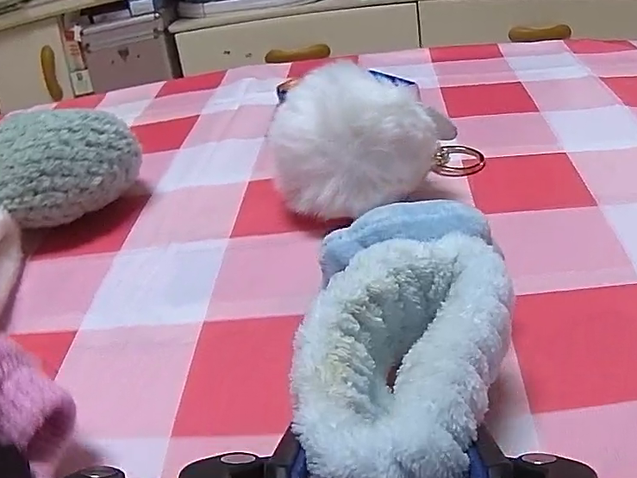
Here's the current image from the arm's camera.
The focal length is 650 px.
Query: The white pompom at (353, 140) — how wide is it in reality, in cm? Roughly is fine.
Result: ~6 cm
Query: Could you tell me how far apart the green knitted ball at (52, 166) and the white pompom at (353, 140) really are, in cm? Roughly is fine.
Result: ~14 cm
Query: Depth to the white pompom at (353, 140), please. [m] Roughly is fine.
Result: ~0.25 m
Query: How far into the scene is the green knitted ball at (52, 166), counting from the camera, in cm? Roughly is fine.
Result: ~27 cm
